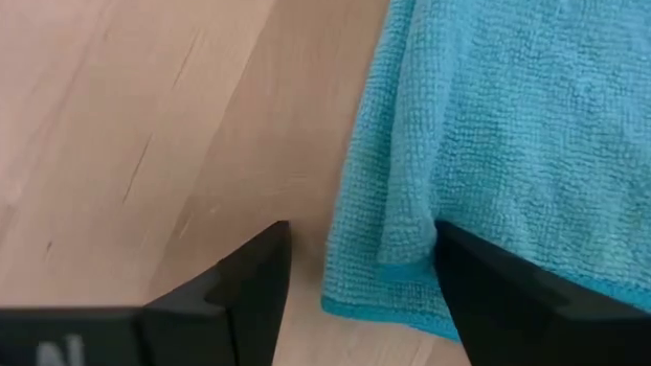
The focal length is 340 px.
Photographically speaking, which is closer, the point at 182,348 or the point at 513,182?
the point at 182,348

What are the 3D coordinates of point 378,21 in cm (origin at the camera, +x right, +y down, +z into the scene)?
(1.6, -5.0, 10.6)

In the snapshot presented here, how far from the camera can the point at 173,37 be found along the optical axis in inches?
3.94

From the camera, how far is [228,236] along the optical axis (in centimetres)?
10.6

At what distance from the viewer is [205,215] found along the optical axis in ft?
0.345

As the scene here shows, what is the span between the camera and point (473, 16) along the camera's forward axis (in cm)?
10.7

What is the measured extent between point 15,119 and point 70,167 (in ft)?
0.068

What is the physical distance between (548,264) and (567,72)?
0.060 meters

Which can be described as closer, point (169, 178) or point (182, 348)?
point (182, 348)

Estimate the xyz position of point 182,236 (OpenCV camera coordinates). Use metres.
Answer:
(-0.044, 0.017, 0.105)

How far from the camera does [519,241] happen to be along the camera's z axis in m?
0.106

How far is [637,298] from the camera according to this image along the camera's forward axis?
0.106m

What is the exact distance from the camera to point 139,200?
10.4 cm

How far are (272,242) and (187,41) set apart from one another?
6.5 cm

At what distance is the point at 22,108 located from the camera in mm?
99

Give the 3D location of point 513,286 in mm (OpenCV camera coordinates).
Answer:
(36, 20, 66)

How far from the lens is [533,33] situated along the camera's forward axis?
0.107 m

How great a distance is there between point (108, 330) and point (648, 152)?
0.471ft
